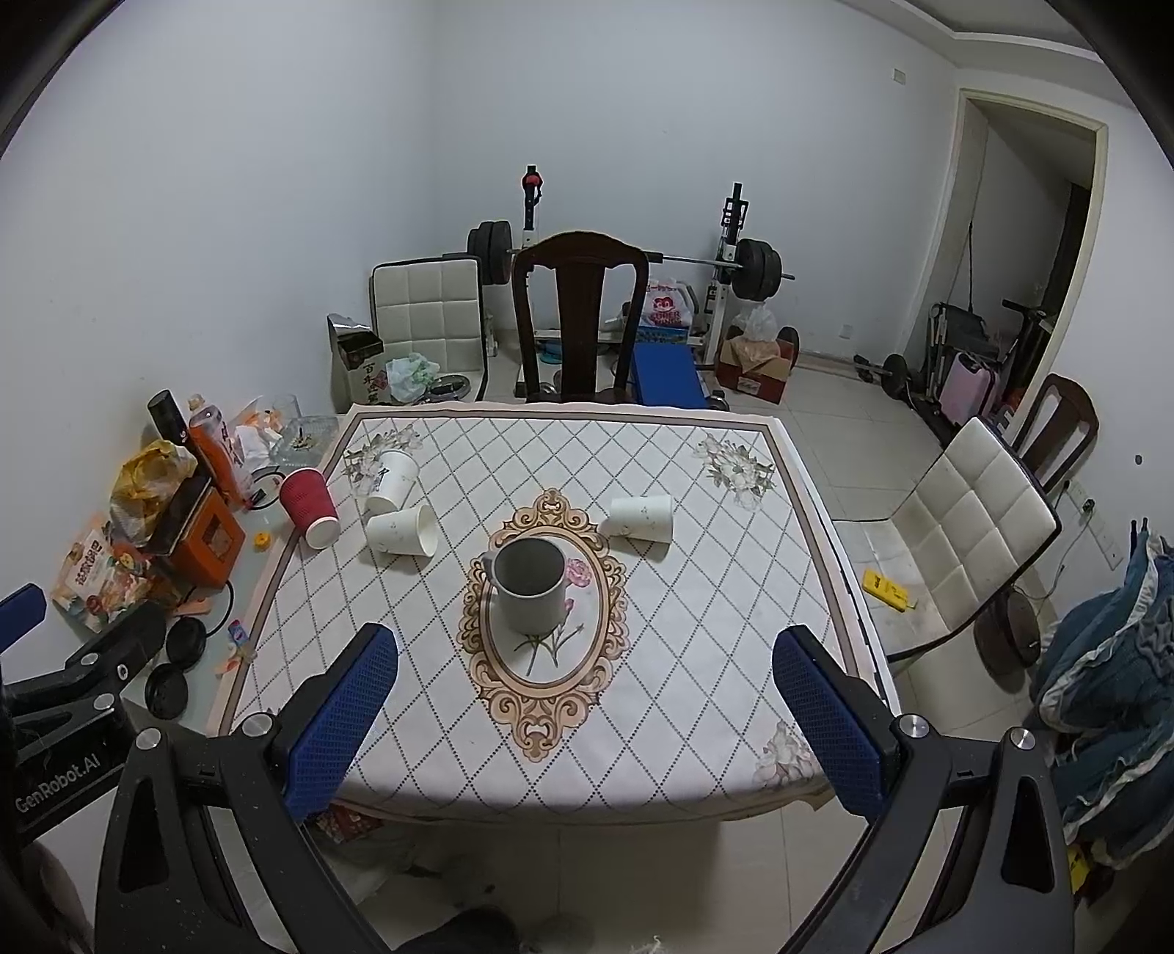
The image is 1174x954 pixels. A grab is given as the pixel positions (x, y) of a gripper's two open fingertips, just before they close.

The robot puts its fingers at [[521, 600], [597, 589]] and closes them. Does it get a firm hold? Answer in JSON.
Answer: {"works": false, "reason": "slips"}

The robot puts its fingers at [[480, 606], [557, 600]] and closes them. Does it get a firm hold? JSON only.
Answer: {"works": false, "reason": "finger_hits_object"}

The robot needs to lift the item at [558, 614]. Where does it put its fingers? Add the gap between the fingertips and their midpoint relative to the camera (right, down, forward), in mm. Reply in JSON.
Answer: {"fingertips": [[492, 605], [569, 597]], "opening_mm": 90, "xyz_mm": [-57, 117, 506]}

